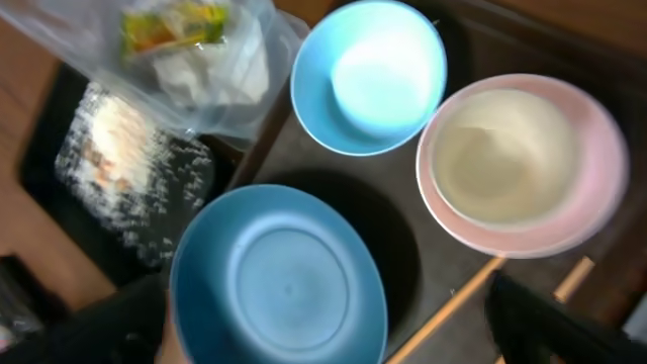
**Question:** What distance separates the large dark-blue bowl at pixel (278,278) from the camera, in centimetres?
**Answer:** about 32.1 cm

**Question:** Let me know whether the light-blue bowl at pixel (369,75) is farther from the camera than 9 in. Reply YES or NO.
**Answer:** YES

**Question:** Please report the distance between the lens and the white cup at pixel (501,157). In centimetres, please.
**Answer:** about 25.1 cm

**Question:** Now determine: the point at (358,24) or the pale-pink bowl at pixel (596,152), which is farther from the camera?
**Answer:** the point at (358,24)

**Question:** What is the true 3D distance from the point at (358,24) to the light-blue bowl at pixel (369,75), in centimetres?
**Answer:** about 4.4 cm

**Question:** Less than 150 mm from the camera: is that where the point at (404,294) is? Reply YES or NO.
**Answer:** NO

